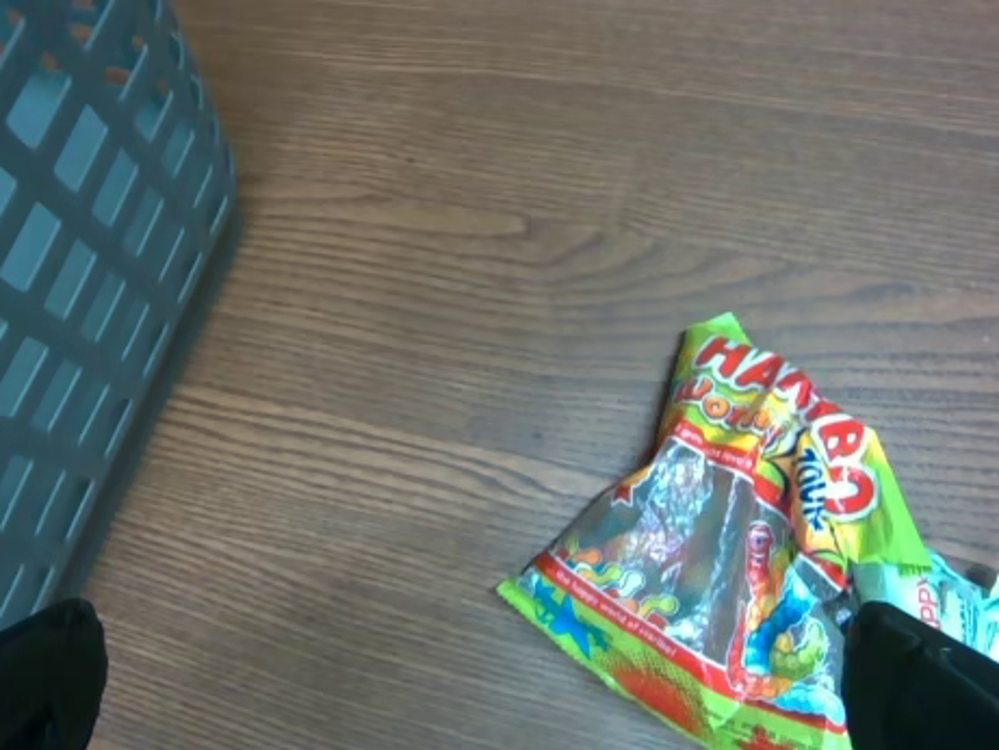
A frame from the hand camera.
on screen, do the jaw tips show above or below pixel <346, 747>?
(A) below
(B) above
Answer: (B) above
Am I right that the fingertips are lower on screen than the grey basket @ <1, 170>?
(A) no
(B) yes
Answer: (B) yes
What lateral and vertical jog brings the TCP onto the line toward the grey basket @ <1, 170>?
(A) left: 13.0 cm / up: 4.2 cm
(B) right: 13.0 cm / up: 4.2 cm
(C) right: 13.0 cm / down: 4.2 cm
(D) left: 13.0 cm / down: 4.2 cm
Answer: (A) left: 13.0 cm / up: 4.2 cm
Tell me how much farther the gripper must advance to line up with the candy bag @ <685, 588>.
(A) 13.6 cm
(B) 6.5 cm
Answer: (A) 13.6 cm
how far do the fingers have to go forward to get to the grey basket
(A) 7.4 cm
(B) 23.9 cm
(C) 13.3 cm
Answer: (C) 13.3 cm
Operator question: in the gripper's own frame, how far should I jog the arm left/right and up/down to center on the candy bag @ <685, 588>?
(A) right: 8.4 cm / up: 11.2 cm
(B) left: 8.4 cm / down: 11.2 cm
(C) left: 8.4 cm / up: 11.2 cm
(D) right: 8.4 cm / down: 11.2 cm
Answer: (D) right: 8.4 cm / down: 11.2 cm
